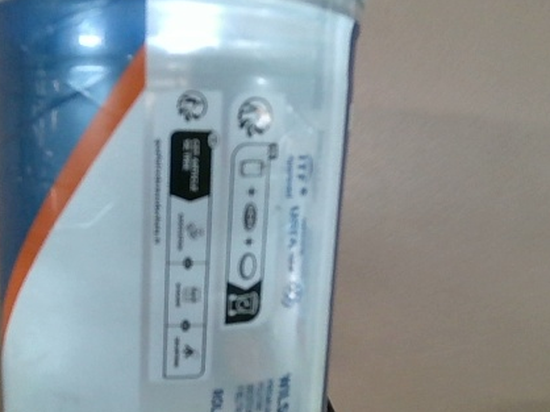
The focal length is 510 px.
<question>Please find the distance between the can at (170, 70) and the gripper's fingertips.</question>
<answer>0.12 metres.</answer>
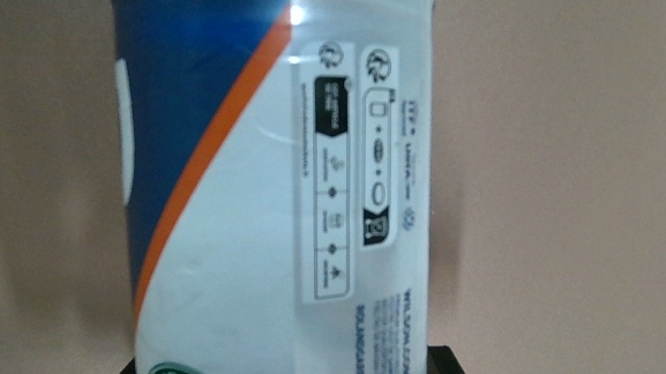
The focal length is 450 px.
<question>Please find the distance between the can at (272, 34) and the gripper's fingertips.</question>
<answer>0.12 metres.</answer>
